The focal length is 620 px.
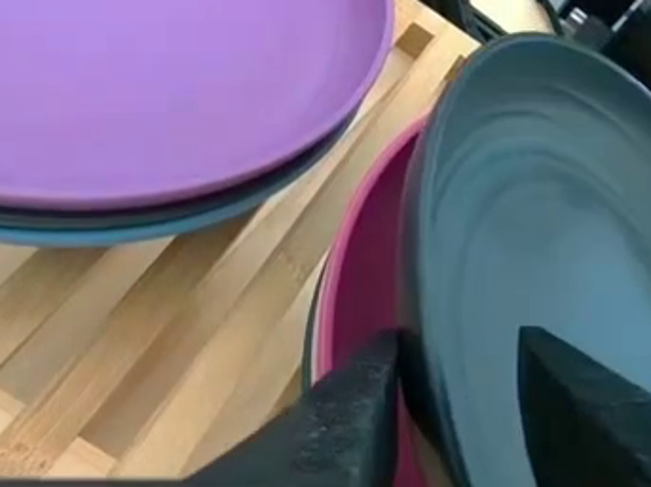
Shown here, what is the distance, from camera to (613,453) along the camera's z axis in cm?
6.5

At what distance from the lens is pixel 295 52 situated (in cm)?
21.1

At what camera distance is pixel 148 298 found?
0.639 feet

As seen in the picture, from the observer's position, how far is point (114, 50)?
19.3 cm

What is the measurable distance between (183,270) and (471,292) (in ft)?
0.33

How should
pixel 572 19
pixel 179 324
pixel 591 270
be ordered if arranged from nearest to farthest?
pixel 591 270
pixel 179 324
pixel 572 19

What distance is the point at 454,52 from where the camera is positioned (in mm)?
296

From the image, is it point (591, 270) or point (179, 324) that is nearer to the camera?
point (591, 270)

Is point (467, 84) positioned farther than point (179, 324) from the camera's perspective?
No

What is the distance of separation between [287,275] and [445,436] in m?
0.13

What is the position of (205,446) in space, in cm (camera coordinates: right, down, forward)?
(-3.3, 5.7, 17.8)

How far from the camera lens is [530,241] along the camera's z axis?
158mm

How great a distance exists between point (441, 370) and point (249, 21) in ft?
0.52

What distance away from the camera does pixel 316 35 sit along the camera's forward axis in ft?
0.70

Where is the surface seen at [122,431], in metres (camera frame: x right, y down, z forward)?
(-0.054, 0.051, 0.175)

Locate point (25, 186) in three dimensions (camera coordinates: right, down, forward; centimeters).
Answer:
(-6.9, -1.3, 15.3)

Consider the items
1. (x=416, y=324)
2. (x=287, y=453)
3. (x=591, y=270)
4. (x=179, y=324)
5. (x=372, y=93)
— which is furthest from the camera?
(x=372, y=93)

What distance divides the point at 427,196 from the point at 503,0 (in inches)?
23.66

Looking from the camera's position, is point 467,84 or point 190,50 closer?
point 467,84

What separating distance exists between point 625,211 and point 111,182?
14.7cm

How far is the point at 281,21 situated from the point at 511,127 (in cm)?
9.8

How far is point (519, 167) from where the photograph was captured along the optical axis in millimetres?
159

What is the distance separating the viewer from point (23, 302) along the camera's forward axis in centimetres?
18.4
